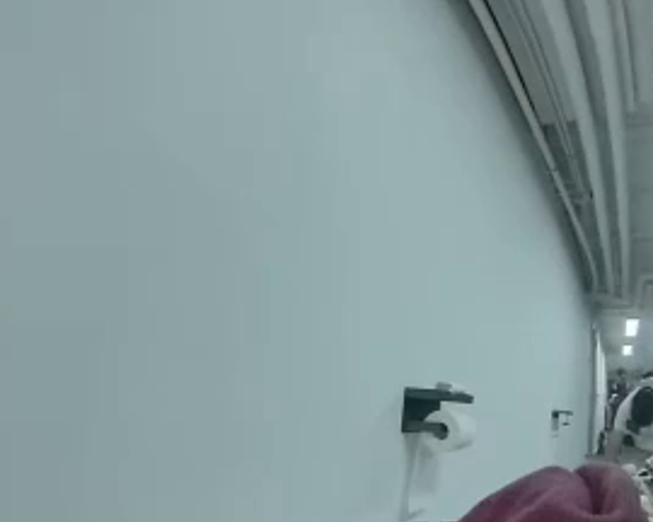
Prompt: Say the depth of the spot at [378, 327].
Response: 0.69 metres

Prompt: Need to know the nearer one: the spot at [492, 238] or the spot at [644, 148].
Response: the spot at [492, 238]

Prompt: From the camera's point of view, is the spot at [119, 499] or the spot at [637, 250] farther away?
Response: the spot at [637, 250]

Prompt: When you look at this photo, can you tell me which of the two, the spot at [499, 143] or the spot at [344, 479], is positioned farther away from the camera that took it?
Response: the spot at [499, 143]

